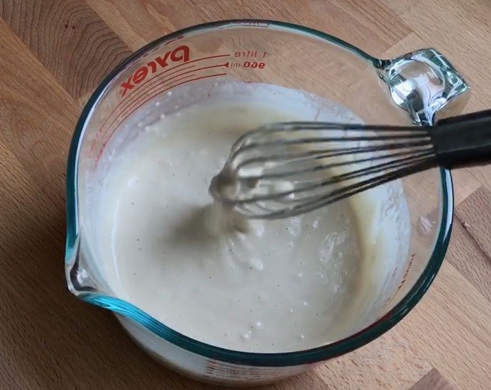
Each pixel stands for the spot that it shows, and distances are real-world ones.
Operator: The point at (269,7) from the point at (426,212), distance? A rough figure will do.
Robot: roughly 5 inches
Operator: Length of the straight line joining the metal whisk head located at (316,165) and the point at (397,72)? A rough figure will do.
Robot: Looks like 3 inches.
Operator: how far away is the metal whisk head located at (316,165) from the camera in this shot
A rough figure will do.
Robot: It's about 19 inches away.
Operator: Camera distance of the point at (397,72)? A rough figure will do.
Robot: About 17 inches from the camera.
Operator: Between the point at (269,7) and the point at (426,212), which is at greater depth?
Robot: The point at (269,7) sits farther back.
Operator: Does the point at (40,86) fall at a range of less than 8 inches from the camera? Yes or no?
Robot: No.
